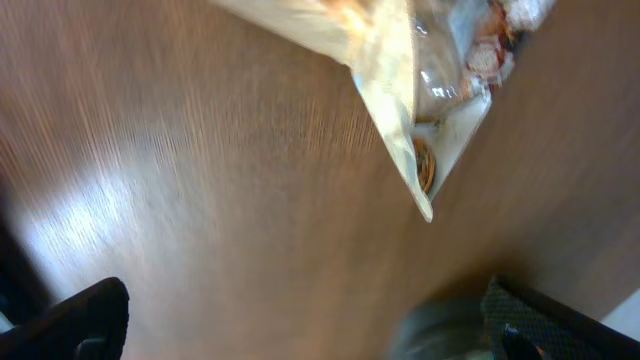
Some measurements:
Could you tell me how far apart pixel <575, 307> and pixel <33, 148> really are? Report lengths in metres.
0.63
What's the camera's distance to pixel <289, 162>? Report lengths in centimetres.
23
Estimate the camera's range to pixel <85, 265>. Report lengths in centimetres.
25
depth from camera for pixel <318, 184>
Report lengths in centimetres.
25
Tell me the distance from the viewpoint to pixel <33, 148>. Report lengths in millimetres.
191
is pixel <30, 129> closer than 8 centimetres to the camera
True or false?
False.
